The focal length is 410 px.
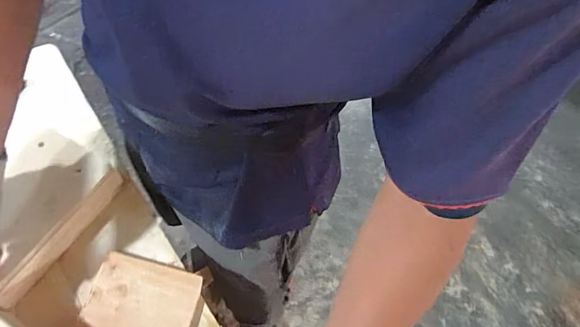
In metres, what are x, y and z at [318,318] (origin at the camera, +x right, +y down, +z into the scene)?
(0.083, 0.462, 1.221)

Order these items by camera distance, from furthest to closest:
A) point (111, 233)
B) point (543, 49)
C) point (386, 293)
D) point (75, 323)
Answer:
point (111, 233) > point (75, 323) > point (386, 293) > point (543, 49)

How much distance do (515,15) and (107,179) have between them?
1.567 feet

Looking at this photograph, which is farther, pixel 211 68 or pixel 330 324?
pixel 330 324

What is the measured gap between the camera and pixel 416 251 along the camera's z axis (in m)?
0.338

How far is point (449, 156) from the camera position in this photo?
0.275 m

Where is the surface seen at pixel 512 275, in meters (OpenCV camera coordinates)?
(0.684, 0.349, 1.310)

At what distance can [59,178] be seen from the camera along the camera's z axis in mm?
504

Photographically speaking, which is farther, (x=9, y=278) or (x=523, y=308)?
(x=523, y=308)

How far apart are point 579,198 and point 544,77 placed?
58.89 inches

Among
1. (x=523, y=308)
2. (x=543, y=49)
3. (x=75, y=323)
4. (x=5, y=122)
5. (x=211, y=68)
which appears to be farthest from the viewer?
(x=523, y=308)

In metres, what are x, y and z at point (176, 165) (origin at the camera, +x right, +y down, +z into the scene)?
(-0.133, 0.003, 0.474)

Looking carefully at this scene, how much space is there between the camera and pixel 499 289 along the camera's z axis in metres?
1.288

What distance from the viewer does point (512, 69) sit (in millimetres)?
216

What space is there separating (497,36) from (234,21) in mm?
138

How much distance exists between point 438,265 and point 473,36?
7.56 inches

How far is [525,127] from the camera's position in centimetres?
24.6

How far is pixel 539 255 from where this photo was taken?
53.38 inches

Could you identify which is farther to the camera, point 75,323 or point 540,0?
point 75,323

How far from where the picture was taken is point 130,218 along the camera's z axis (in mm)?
545

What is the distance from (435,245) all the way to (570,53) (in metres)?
0.171

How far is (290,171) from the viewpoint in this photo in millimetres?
450

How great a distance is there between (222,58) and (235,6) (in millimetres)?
42
